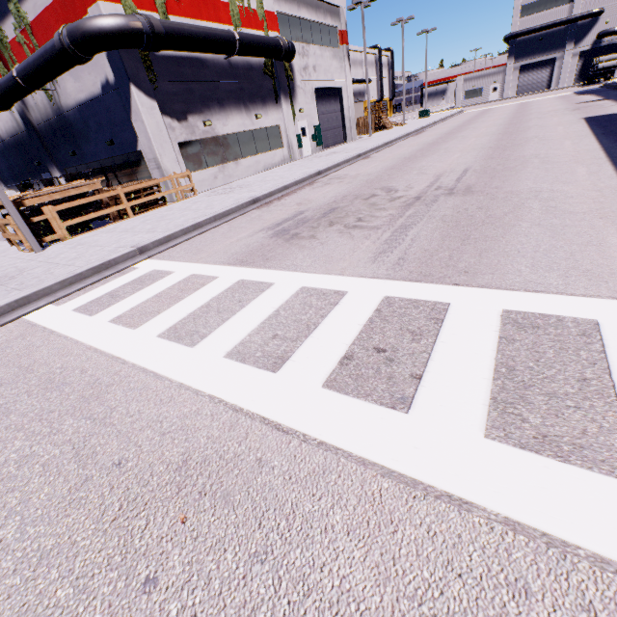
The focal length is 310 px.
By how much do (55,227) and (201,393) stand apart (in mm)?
11353

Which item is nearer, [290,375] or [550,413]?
[550,413]

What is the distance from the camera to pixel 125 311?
215 inches

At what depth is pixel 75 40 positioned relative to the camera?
1192 centimetres

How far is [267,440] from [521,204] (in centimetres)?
708

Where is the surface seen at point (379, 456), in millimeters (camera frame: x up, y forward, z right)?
(-1121, 2336, 537)

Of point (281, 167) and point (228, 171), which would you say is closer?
point (228, 171)

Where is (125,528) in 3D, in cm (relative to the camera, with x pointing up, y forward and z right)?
(-158, 221, -131)

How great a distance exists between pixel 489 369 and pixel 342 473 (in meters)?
1.68

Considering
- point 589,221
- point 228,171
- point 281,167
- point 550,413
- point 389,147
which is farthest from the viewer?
point 389,147

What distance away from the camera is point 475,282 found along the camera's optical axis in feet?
13.8

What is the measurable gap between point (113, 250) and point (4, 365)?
15.5ft

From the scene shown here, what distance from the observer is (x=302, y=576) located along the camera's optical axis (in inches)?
70.6

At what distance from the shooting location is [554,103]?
28.0 m

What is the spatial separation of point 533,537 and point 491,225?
18.1ft

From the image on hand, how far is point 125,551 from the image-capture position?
6.82 feet

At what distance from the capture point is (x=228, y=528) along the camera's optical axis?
2088 mm

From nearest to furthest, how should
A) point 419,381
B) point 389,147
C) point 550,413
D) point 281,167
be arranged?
point 550,413 → point 419,381 → point 281,167 → point 389,147

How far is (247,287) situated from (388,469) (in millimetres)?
3899

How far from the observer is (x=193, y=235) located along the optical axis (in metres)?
9.17

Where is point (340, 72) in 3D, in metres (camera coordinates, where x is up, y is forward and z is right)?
(21.10, 27.61, 2.89)

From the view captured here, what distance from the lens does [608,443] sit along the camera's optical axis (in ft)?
6.95

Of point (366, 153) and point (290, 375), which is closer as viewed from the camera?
point (290, 375)
